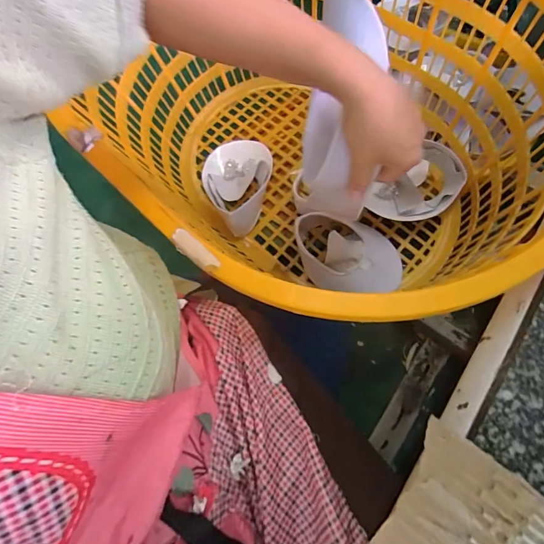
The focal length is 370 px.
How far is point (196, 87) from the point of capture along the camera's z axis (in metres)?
0.653

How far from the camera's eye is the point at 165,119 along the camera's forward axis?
2.038ft

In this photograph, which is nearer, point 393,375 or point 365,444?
point 365,444

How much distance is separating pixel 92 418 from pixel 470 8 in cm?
55.6

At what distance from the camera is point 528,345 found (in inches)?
10.20

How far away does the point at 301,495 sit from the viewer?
1.158ft

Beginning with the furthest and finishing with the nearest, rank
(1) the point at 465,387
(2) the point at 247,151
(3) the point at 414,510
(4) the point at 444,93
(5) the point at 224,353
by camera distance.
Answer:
(2) the point at 247,151 → (4) the point at 444,93 → (5) the point at 224,353 → (1) the point at 465,387 → (3) the point at 414,510

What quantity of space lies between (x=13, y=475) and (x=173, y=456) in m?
0.119

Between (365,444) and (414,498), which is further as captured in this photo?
(365,444)

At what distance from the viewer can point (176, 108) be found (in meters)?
0.643

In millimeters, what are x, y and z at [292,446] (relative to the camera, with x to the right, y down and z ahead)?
(21, 153, 357)

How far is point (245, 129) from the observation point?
66.8 centimetres

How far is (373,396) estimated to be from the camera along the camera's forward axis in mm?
1001

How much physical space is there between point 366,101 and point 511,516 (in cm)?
27.6

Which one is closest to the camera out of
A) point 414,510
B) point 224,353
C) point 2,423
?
point 2,423

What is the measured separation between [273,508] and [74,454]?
0.220m

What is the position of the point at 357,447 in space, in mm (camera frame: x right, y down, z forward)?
(93, 182, 415)

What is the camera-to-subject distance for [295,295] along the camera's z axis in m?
0.280

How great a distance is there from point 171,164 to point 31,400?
0.545m

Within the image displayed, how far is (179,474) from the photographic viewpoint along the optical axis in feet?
1.039

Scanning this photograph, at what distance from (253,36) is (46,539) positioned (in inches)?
12.04

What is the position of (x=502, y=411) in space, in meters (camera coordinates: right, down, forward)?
(0.154, 0.091, 0.249)

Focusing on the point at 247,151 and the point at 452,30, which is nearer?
the point at 452,30
